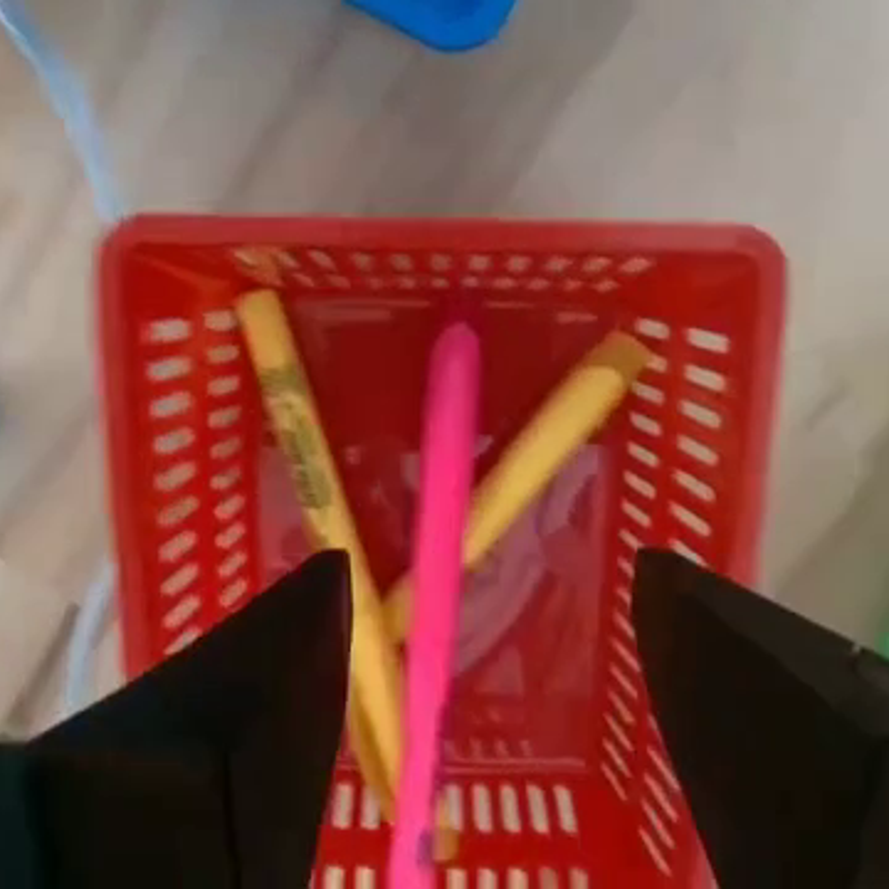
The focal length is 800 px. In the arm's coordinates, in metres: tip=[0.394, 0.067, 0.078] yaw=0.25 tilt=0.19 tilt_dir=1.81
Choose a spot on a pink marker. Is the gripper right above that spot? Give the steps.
Pink marker: pixel (440, 569)
Where the gripper would land: (473, 492)
Offset right in the image ≈ -0.007 m
Offset up in the image ≈ -0.016 m
Image right, in the arm's axes = (cos(yaw), sin(yaw)) = (cos(0.25), sin(0.25)) = (0.969, 0.247)
Image up, in the arm's axes = (-sin(yaw), cos(yaw)) = (-0.247, 0.969)
Move = offset right × image right + offset up × image up = -0.007 × (0.969, 0.247) + (-0.016) × (-0.247, 0.969) = (-0.003, -0.017) m
New position = tip + move = (0.394, 0.067) + (-0.003, -0.017) = (0.391, 0.050) m
Length of the move = √((-0.003)² + (-0.017)²) = 0.017 m
Lined up (within 0.02 m)? 0.017 < 0.02, so yes
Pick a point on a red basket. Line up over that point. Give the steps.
Red basket: pixel (366, 376)
Where the gripper would land: (473, 492)
Offset right in the image ≈ -0.024 m
Offset up in the image ≈ 0.024 m
Image right, in the arm's axes = (cos(yaw), sin(yaw)) = (cos(0.25), sin(0.25)) = (0.969, 0.247)
Image up, in the arm's axes = (-sin(yaw), cos(yaw)) = (-0.247, 0.969)
Move = offset right × image right + offset up × image up = -0.024 × (0.969, 0.247) + 0.024 × (-0.247, 0.969) = (-0.029, 0.017) m
New position = tip + move = (0.394, 0.067) + (-0.029, 0.017) = (0.365, 0.084) m
Length of the move = √((-0.029)² + 0.017²) = 0.034 m
Lined up before the move (within 0.02 m)? 0.034 ≥ 0.02, so no
